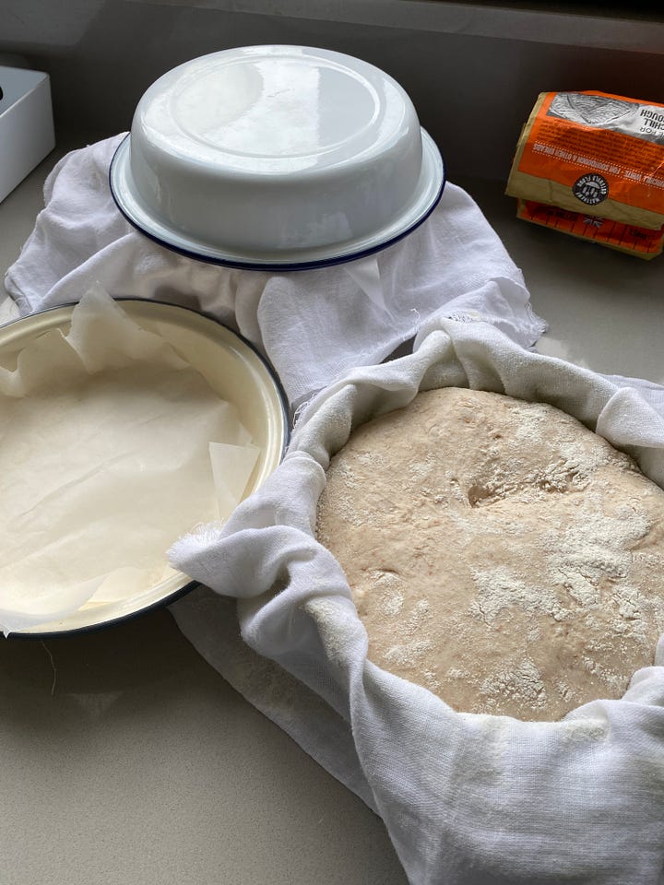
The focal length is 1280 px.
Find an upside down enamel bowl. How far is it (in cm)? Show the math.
Position in the image: (277, 159)
Edge pixels: (113, 159), (440, 159)
Size in the image = 440 - 113 = 327 px
Real size ≈ 25.5 cm
Depth = focal length · real size / size in the image = 1280 · 25.5 / 327 = 99.8 cm
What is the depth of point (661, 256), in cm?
117.2
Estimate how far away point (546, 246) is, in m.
1.183
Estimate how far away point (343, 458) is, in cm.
89.1
